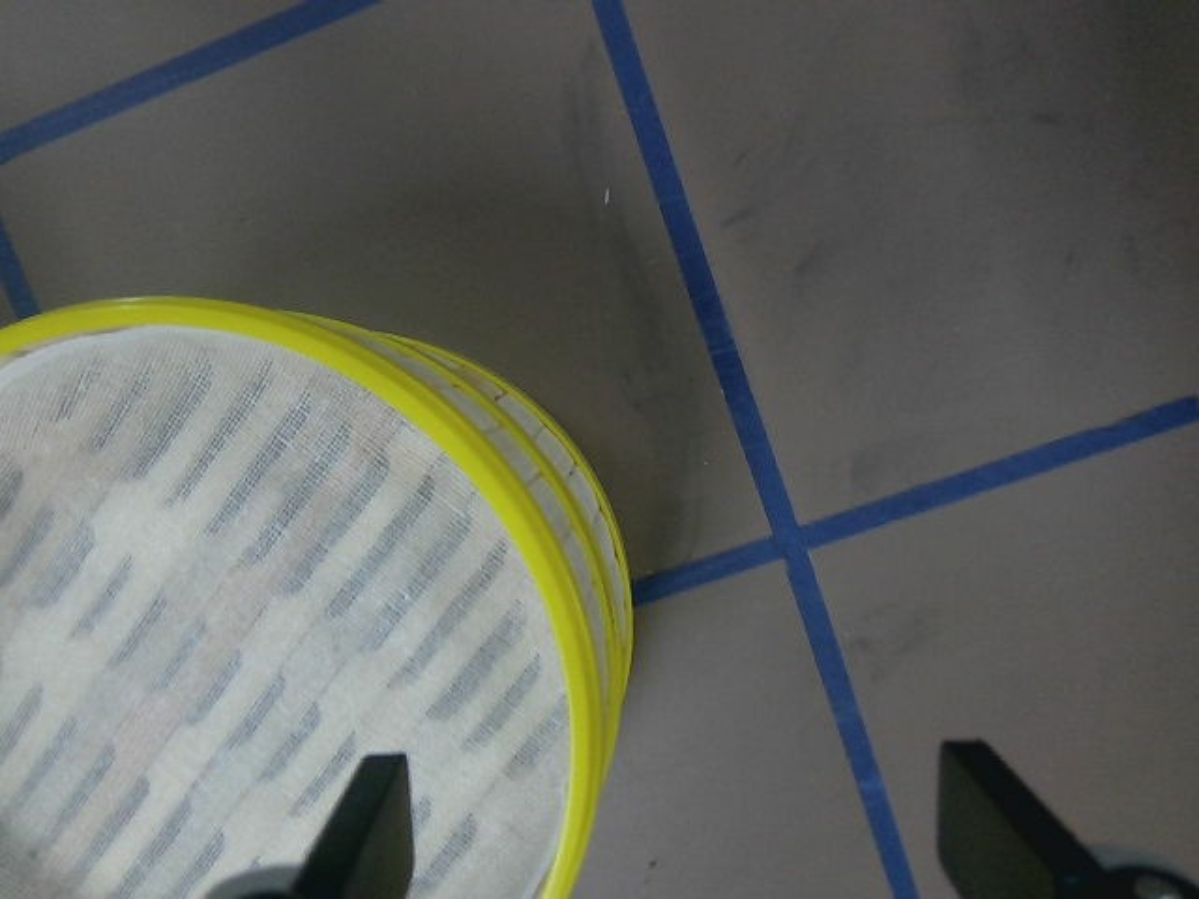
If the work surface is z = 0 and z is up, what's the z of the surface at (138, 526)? ~8.7cm.
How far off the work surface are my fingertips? ~17.1cm.
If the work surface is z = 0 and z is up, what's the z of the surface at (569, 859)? ~13.0cm.
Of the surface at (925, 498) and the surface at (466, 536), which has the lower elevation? The surface at (925, 498).
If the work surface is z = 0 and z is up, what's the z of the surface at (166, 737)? ~9.0cm.
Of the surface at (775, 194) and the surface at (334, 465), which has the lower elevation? The surface at (775, 194).
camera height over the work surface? ~32.0cm.
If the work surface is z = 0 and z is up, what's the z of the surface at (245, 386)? ~8.7cm.
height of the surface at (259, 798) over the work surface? ~9.1cm.
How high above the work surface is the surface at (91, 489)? ~8.6cm.
